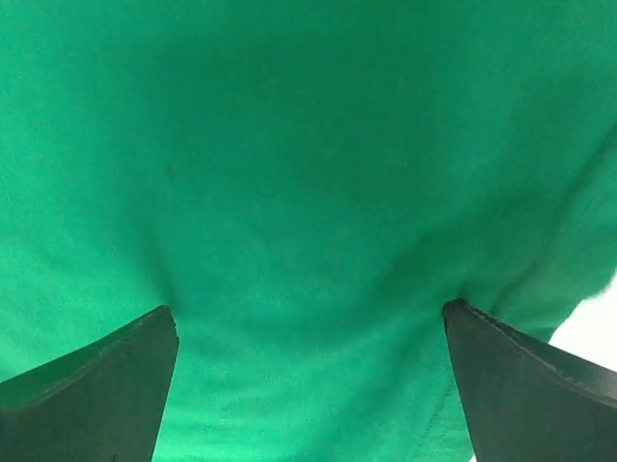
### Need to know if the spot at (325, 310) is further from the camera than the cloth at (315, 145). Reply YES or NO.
YES

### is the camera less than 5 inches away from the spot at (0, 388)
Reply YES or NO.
YES

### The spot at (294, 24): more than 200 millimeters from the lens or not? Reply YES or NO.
NO

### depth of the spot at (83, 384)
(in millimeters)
89 millimeters.

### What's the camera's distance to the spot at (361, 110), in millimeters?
124 millimeters.

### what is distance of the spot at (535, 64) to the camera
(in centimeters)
11.5 centimeters from the camera.

